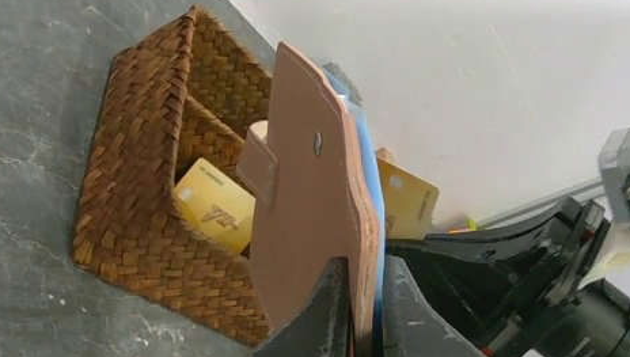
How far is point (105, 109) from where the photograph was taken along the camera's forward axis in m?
0.413

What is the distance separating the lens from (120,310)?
366mm

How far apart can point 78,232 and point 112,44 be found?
0.559 feet

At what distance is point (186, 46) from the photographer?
1.307 ft

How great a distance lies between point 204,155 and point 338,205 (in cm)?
27.9

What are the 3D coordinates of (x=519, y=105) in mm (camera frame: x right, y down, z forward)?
(299, -107, 835)

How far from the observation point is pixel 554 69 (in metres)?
0.784

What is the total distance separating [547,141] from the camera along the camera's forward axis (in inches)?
35.19

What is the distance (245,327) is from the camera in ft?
1.391

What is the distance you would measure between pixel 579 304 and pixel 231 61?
0.318m

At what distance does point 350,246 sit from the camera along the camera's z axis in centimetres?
13.8

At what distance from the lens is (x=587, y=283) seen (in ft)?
0.914

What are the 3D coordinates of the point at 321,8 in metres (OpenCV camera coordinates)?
(0.009, -0.202, 0.710)

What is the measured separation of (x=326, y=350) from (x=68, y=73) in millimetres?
374

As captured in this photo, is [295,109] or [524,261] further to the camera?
[524,261]

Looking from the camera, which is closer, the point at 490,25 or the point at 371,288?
the point at 371,288

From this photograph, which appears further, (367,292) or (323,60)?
(323,60)
